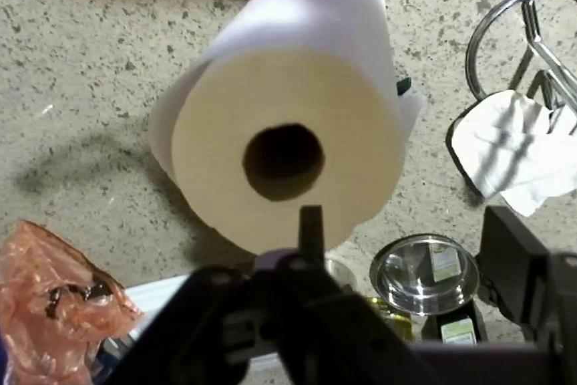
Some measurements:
the steel bowl seen at (425, 272) width estimate:
0.137 m
the steel bowl seen at (425, 272) depth from viewpoint:
0.643 m
